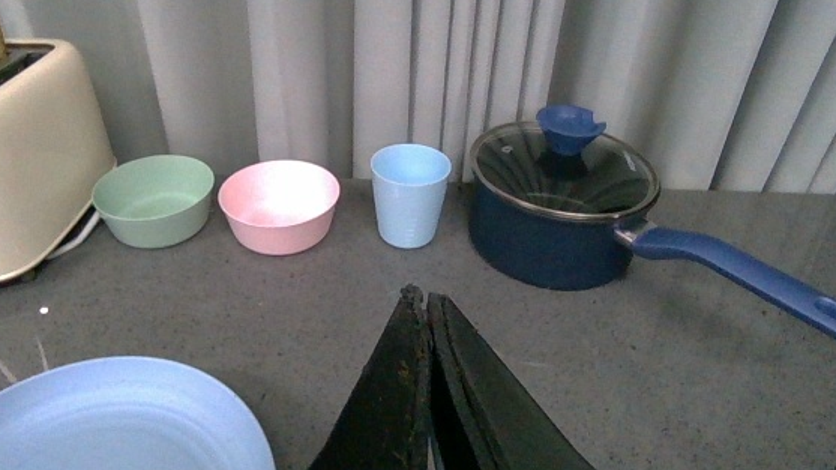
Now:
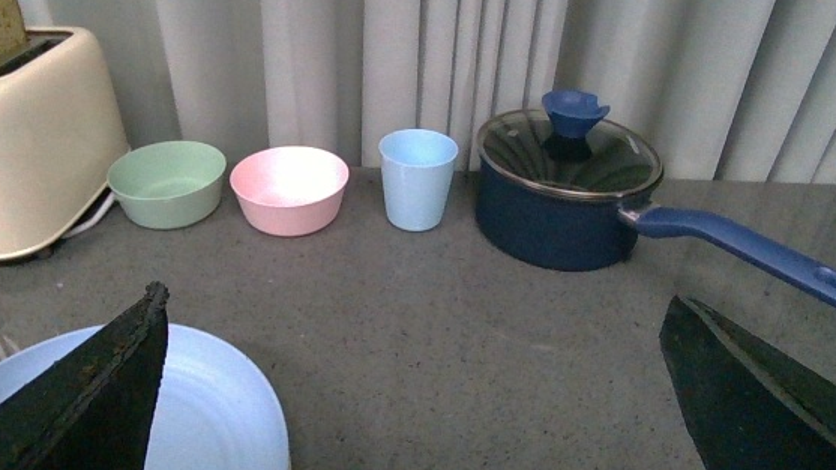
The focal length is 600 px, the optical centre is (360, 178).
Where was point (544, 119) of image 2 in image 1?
[538, 133]
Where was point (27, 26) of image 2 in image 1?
[6, 38]
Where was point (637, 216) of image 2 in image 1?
[633, 238]
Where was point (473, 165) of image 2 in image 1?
[467, 178]
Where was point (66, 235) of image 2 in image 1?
[50, 256]
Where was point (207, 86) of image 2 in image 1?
[194, 97]
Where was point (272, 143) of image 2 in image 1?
[261, 155]
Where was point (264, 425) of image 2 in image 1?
[254, 467]
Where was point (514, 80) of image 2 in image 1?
[508, 89]
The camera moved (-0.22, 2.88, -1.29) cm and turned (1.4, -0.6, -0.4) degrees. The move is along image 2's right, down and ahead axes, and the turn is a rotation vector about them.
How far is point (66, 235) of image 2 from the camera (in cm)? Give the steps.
Match in image 1: (50, 256)
Lens distortion: small
Without the rotation = (50, 256) rotated by (-1.4, 0.6, 0.4) degrees = (56, 268)
Parallax in y = 268 - 235 = 33 px
Pixels from centre = 268 - 178 = 90 px
Depth = (focal length * move down - pixels from centre * move ahead) / parallax = (600 * 2.88 - 90 * (-1.29)) / 33 = (1728 - (-116.1)) / 33 = 1844.1 / 33 = 55.9 cm
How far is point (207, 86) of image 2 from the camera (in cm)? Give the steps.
Match in image 1: (194, 97)
Lens distortion: small
Without the rotation = (194, 97) rotated by (-1.4, 0.6, 0.4) degrees = (202, 111)
Parallax in y = 111 - 86 = 25 px
Pixels from centre = 111 - 178 = -67 px
Depth = (focal length * move down - pixels from centre * move ahead) / parallax = (600 * 2.88 - (-67) * (-1.29)) / 25 = (1728 - 86.43) / 25 = 1641.57 / 25 = 65.7 cm
